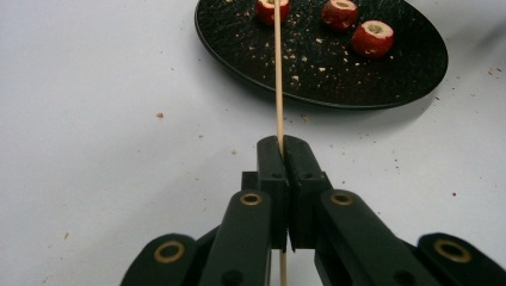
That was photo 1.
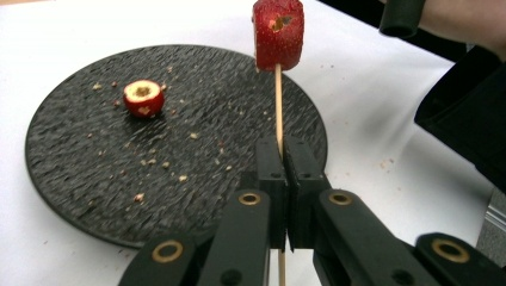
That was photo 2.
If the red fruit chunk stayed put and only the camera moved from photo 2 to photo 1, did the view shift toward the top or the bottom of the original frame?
the bottom
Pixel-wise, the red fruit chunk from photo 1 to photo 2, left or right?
left
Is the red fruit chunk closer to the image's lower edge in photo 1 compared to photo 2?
no
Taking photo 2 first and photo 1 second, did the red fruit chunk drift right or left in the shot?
right
